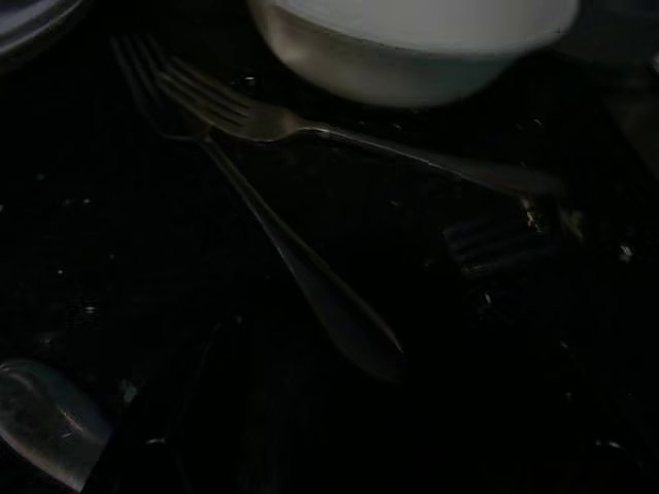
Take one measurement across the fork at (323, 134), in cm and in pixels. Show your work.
Physical span ≈ 16.4 cm
Opposite edges: (160, 83), (522, 196)
Apparent span = √((522 − 160)² + (196 − 83)²) = 379 px
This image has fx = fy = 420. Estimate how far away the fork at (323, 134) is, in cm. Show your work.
Depth = focal length × physical span ÷ apparent span = 420 × 16.4 ÷ 379 = 18.2 cm
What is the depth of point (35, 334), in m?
0.121
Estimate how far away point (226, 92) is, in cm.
18.4
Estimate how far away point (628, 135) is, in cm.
22.0
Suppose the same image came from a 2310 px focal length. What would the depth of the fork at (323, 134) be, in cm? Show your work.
Depth = focal length × physical span ÷ apparent span = 2310 × 16.4 ÷ 379 = 100.0 cm
